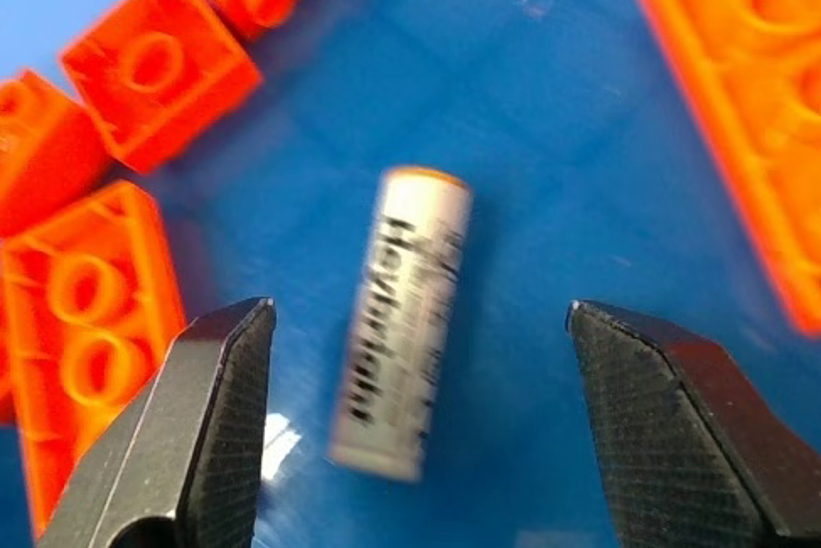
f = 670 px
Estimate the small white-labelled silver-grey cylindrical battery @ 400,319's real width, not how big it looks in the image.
~1.6 cm

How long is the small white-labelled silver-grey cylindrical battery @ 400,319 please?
~5.2 cm

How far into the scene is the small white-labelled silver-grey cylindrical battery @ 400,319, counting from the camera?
~11.0 cm

